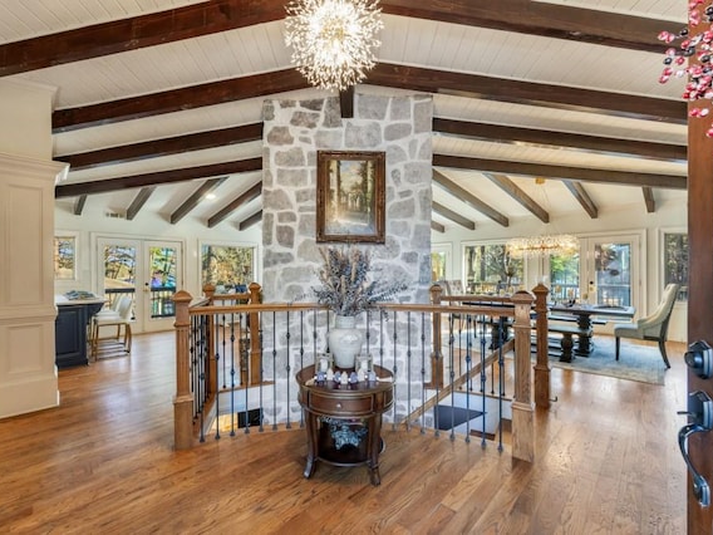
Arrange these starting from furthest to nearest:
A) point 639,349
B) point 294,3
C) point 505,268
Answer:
point 505,268 > point 639,349 > point 294,3

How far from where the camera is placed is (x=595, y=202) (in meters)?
7.71

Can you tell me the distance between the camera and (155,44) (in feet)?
8.30

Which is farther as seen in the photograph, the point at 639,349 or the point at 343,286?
the point at 639,349

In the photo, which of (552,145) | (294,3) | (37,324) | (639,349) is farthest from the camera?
(639,349)

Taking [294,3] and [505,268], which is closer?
[294,3]

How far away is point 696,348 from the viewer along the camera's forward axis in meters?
1.05

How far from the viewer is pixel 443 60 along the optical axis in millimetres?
3314

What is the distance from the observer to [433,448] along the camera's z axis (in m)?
2.65

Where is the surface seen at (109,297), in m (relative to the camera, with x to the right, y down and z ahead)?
(-4.98, 0.60, 7.27)

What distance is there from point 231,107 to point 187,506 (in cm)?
381

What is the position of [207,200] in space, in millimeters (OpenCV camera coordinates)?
(-3254, -1460, 7961)

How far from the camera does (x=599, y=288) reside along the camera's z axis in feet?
25.9

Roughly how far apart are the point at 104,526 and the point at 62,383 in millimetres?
3091

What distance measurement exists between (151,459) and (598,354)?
6.14 metres

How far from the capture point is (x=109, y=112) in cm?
348

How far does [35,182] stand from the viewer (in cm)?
323

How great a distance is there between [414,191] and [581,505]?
286 centimetres

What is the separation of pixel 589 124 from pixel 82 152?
6143 mm

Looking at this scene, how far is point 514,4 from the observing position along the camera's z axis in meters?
2.38

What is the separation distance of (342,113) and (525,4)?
192 centimetres

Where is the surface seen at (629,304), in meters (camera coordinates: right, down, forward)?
(5.30, 0.72, 7.49)

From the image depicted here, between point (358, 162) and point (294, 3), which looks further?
point (358, 162)
